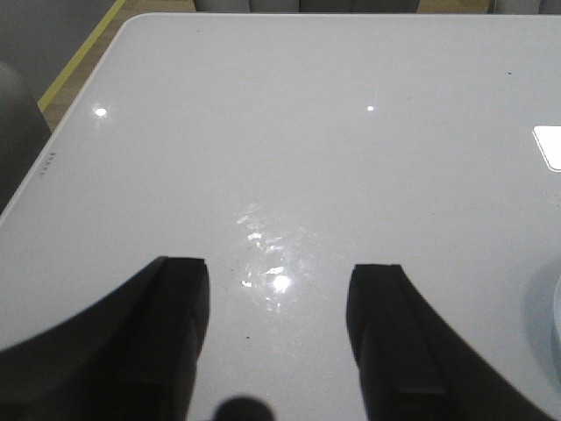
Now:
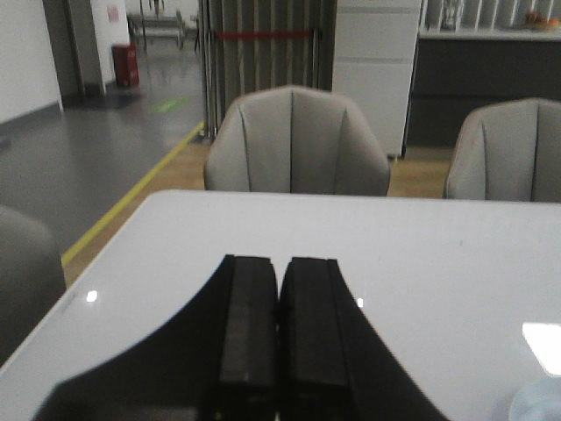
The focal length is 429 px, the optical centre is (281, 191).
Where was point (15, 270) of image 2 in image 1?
out of view
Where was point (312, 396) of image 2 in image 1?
on the gripper
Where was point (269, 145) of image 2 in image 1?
out of view
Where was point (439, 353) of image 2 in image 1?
[473, 220]
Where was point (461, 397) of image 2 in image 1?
[495, 273]
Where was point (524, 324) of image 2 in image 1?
out of view
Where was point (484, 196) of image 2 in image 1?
[538, 9]
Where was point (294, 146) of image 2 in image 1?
out of view
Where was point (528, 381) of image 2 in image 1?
out of view
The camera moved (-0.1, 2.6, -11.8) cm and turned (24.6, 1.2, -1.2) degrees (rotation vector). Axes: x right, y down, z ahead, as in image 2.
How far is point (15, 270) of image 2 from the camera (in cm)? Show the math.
Match in image 1: out of view, so can't triangulate
Depth by eye ≈ 74.4 cm
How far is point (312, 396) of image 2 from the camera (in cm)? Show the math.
Match in image 1: it moves with the camera, so can't triangulate
Depth by eye ≈ 7.1 cm
